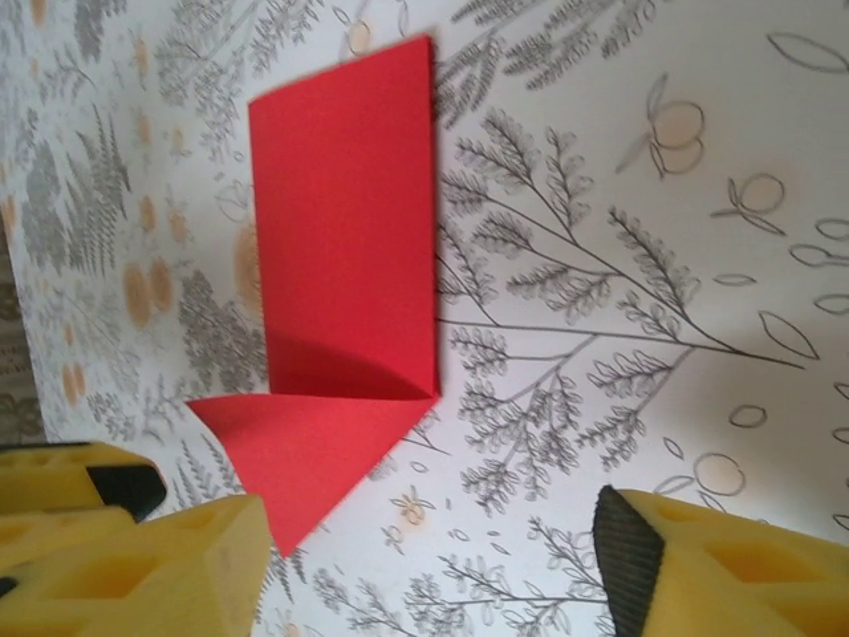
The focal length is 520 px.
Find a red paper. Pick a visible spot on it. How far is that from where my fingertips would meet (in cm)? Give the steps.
Where the fingertips would meet: at (434, 515), depth ≈ 9.3 cm
Red paper: at (340, 138), depth ≈ 16.5 cm
Forward = object depth - fingertip depth = 16.5 - 9.3 = 7.2 cm
Right of the fingertips ≈ -2.9 cm
Down from the fingertips ≈ -9.3 cm
Total distance = √(forward² + right² + down²) = √(7.2² + (-2.9)² + (-9.3)²) = 12.1 cm
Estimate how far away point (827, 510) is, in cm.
9.2
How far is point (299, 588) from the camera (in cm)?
22.7
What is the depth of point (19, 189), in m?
0.478
